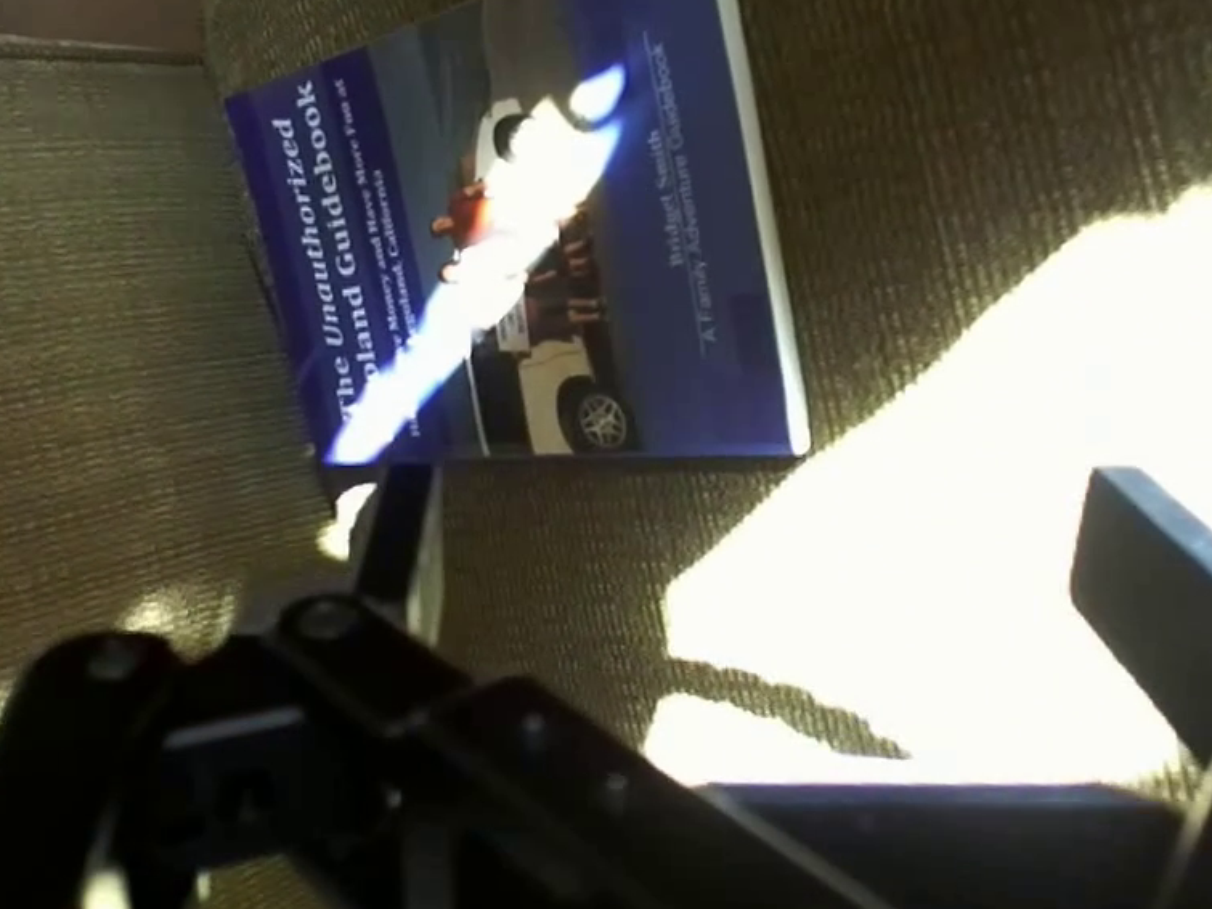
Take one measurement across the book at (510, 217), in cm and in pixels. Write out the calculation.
True size ≈ 15.1 cm
Opposite edges: (473, 2), (551, 453)
Size in pixels = sqrt((551 - 473)^2 + (453 - 2)^2) = 458 px
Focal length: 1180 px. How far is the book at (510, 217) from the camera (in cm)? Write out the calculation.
Depth = focal length * true size / size in pixels = 1180 * 15.1 / 458 = 38.9 cm
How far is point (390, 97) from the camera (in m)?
0.41
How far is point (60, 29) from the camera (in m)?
1.29
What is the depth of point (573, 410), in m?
0.39
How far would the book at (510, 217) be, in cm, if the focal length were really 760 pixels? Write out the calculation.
Depth = focal length * true size / size in pixels = 760 * 15.1 / 458 = 25.1 cm
